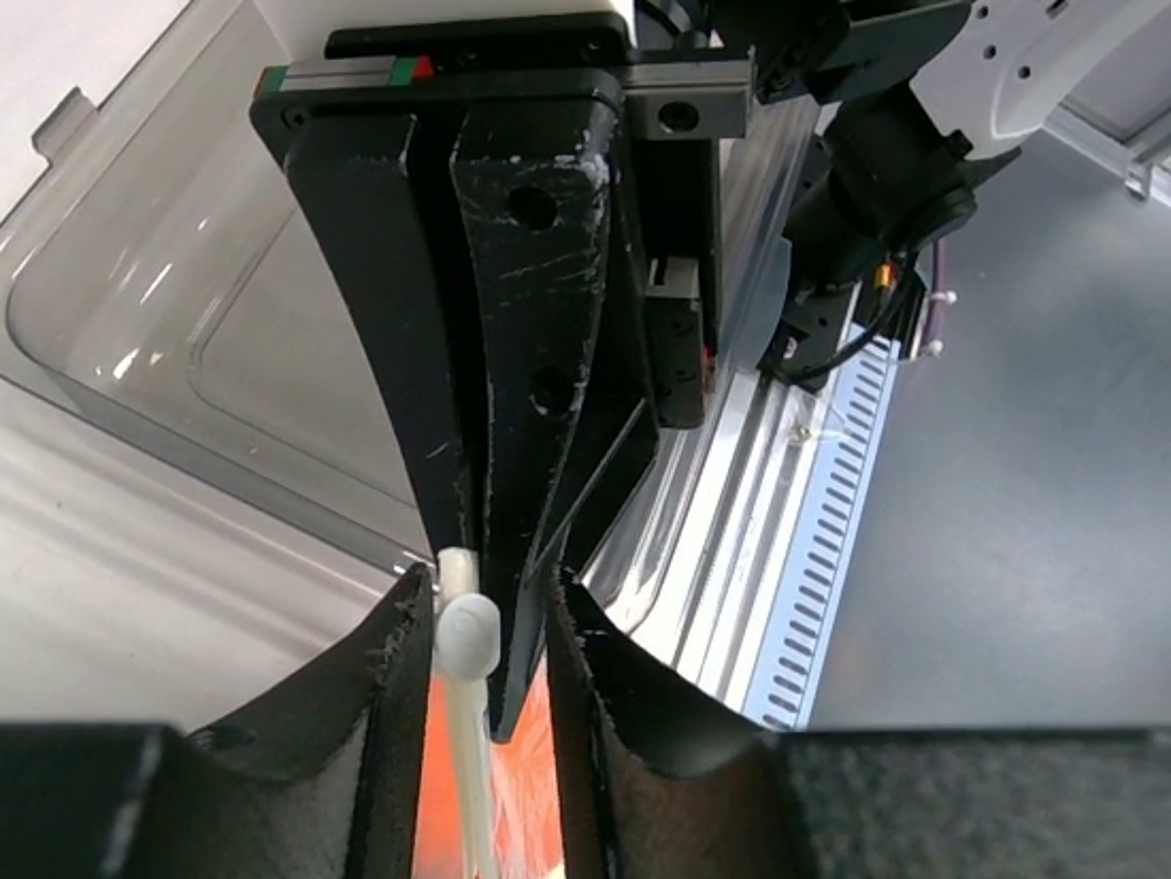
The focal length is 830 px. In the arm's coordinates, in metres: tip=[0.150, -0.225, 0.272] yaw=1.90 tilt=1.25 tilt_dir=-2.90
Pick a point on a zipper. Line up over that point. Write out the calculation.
Zipper: pixel (467, 643)
Spot straight below the gripper: (475, 592)
Error right in the picture ≈ -0.001 m
Error up in the picture ≈ -0.009 m
Picture right, in the arm's axes = (cos(yaw), sin(yaw)) = (cos(1.90), sin(1.90)) = (-0.323, 0.946)
Picture up, in the arm's axes = (-sin(yaw), cos(yaw)) = (-0.946, -0.323)
Move = error right * picture right + error up * picture up = -0.001 * (-0.323, 0.946) + (-0.009) * (-0.946, -0.323) = (0.009, 0.002) m
Target = tip + move = (0.150, -0.225) + (0.009, 0.002) = (0.159, -0.223) m
Length of the move = sqrt(0.009^2 + 0.002^2) = 0.009 m
Lined up before moving (within 0.02 m)? 0.009 < 0.02, so yes
